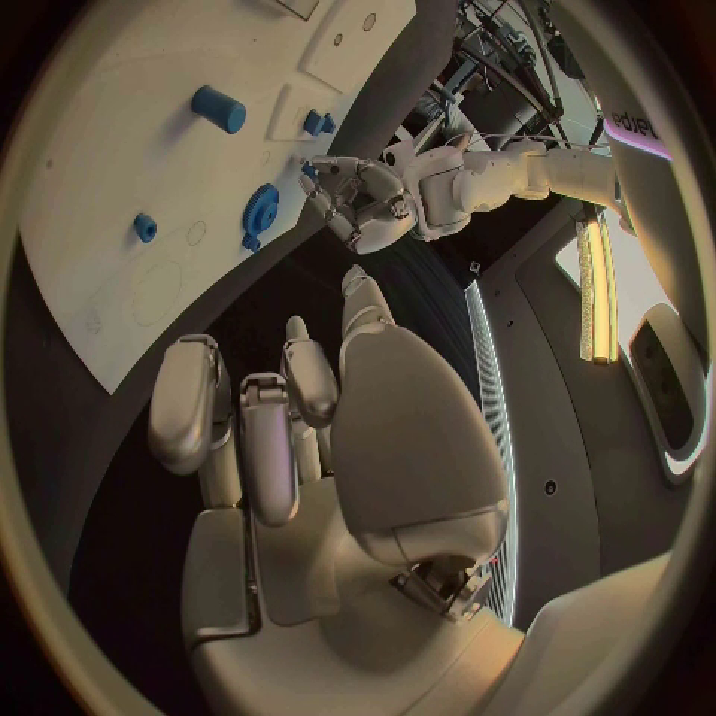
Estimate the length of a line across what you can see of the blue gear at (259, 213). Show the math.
True span: about 7.8 cm
Endpoints: (244, 245), (273, 186)
Span in the image = sqrt((273 - 244)^2 + (245 - 186)^2) = 66 px
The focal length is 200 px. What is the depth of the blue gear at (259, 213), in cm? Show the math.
Depth = focal length * true span / span in the image = 200 * 7.8 / 66 = 23.6 cm
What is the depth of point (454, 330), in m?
1.88
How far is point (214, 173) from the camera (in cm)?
12.6
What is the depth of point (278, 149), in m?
0.18
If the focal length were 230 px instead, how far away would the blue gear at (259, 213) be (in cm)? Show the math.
Depth = focal length * true span / span in the image = 230 * 7.8 / 66 = 27.2 cm
